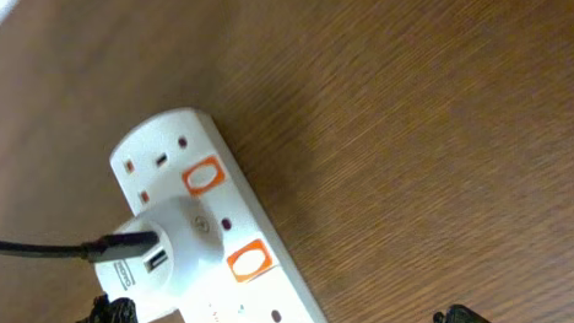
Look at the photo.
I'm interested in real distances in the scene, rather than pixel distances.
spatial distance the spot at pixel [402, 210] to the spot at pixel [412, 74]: 7.2 centimetres.
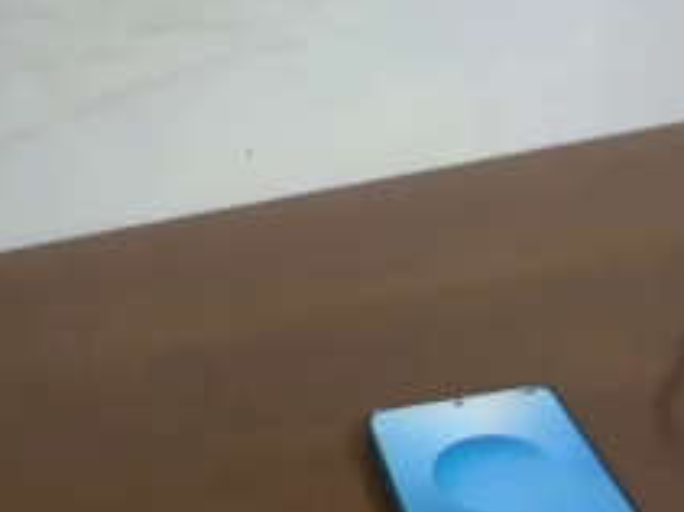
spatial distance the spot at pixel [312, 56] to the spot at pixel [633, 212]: 19.5 centimetres.
